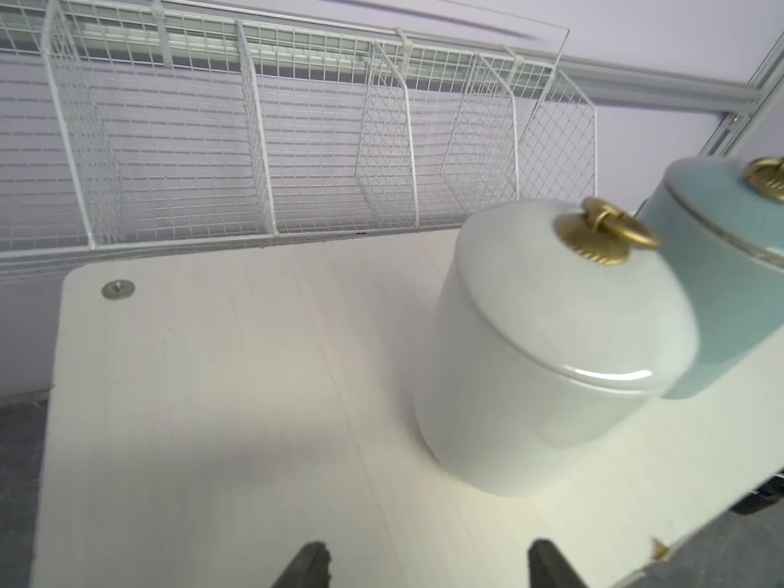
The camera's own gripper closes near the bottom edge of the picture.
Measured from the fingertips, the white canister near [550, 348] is 5.8 centimetres away.
